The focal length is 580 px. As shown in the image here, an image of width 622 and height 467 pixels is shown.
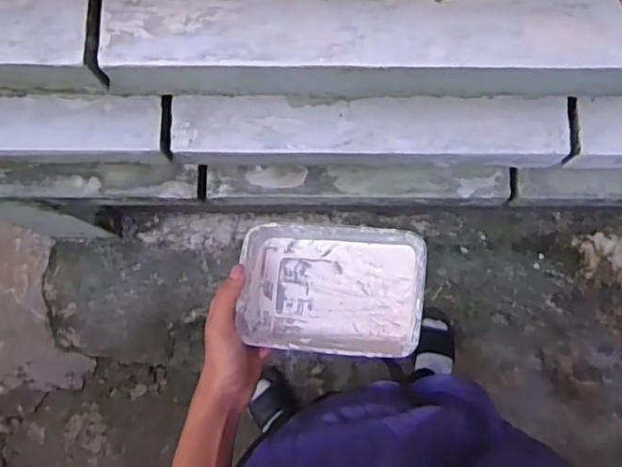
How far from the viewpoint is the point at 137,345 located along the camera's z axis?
1.595 m

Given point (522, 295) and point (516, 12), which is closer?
point (516, 12)

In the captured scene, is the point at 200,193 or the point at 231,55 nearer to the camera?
the point at 231,55

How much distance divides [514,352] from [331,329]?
116.4cm

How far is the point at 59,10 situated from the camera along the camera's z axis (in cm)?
62.1

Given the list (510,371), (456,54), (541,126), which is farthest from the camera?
(510,371)

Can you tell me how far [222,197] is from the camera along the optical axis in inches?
46.21

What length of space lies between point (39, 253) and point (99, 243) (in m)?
0.180

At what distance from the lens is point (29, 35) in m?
0.615

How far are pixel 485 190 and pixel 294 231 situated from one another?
699 mm

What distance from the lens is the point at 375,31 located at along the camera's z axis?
60.4 centimetres

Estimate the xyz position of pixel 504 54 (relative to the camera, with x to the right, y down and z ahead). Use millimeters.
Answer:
(202, -185, 594)

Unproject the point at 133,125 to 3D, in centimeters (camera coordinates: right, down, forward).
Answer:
(-26.5, -16.1, 88.0)

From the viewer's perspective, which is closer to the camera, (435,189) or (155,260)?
(435,189)

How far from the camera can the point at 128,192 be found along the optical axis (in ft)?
3.788

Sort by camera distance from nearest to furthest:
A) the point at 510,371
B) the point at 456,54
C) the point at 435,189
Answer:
1. the point at 456,54
2. the point at 435,189
3. the point at 510,371

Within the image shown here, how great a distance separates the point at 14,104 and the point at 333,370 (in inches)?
39.47

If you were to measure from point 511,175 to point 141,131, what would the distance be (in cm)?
70.9

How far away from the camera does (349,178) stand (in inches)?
44.96

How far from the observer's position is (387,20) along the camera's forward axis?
23.83 inches

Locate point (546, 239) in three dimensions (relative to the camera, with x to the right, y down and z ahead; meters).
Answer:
(0.665, 0.017, 1.605)

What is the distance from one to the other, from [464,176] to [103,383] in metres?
1.095

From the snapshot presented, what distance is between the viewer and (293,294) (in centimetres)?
56.7
